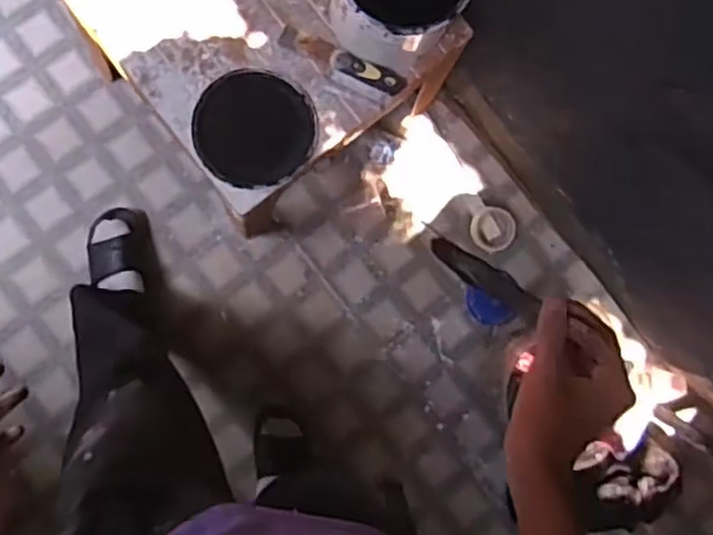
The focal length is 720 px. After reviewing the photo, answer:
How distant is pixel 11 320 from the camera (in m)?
1.42

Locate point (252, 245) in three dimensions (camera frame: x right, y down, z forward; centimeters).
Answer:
(-22.4, -5.2, 151.9)

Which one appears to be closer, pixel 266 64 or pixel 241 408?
pixel 266 64

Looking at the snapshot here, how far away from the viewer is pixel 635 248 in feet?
4.70

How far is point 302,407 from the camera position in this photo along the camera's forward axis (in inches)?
60.33

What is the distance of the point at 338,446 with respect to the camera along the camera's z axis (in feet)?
5.04

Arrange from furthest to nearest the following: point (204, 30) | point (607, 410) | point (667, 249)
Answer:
point (667, 249) > point (204, 30) > point (607, 410)

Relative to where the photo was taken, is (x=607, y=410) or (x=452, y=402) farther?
(x=452, y=402)

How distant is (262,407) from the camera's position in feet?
5.00

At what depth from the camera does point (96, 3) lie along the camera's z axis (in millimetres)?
1017

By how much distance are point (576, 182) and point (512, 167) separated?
0.19 m

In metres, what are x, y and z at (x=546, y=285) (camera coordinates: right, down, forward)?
(0.419, 0.034, 1.627)

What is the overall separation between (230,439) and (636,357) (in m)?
0.90

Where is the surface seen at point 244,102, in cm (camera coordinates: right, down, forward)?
(-18.9, -27.8, 117.1)

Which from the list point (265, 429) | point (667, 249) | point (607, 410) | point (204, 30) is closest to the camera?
point (607, 410)

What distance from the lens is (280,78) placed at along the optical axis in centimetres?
104.6

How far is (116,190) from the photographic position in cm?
146.8

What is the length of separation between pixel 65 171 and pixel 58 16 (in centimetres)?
32.6

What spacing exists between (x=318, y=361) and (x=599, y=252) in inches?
25.03

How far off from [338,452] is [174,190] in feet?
2.11

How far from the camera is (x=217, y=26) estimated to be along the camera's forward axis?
1.05m

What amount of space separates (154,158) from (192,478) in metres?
0.85
